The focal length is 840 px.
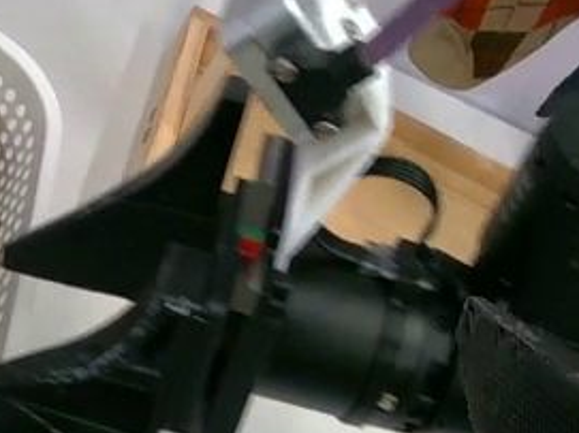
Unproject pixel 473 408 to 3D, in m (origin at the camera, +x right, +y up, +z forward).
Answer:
(0.031, -0.033, 0.147)

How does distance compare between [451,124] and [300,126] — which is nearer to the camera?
[300,126]

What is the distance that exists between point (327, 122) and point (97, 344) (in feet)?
0.287

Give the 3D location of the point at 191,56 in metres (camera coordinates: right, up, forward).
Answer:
(-0.072, 0.117, 0.604)

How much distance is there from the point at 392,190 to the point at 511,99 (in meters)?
0.255

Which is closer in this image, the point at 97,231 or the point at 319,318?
the point at 319,318

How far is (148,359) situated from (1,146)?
0.297 meters

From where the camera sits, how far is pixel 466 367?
15.0 cm

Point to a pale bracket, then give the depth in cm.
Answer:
[332,165], 22.2 cm

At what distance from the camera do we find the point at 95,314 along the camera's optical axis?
0.504 meters

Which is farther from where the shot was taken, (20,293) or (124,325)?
(20,293)

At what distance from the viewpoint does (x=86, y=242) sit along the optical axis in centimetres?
31.5

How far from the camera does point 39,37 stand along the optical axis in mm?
609

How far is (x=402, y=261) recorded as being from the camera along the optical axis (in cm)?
26.8

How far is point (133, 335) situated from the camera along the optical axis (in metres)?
0.215

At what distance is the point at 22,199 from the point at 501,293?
0.286m

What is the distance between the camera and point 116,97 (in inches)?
24.23

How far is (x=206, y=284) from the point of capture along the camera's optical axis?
209 millimetres
